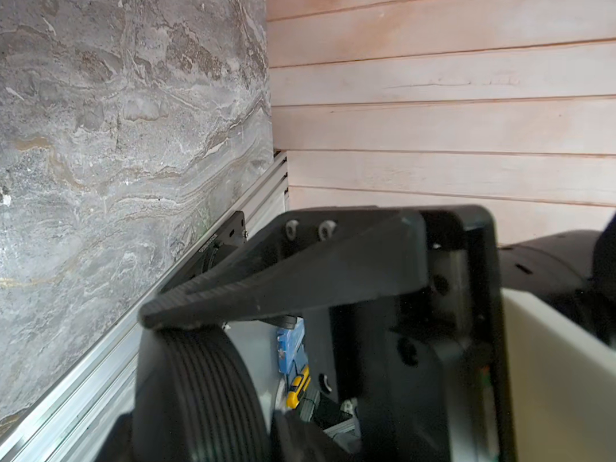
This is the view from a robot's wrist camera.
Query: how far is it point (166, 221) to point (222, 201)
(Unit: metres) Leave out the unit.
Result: 0.126
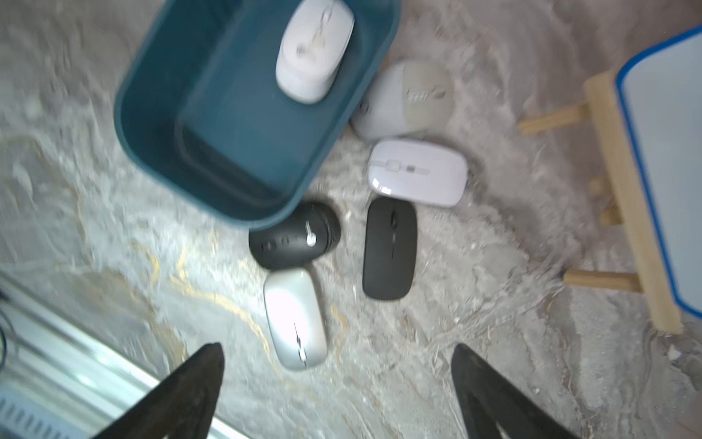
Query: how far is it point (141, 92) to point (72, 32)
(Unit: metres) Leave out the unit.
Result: 0.133
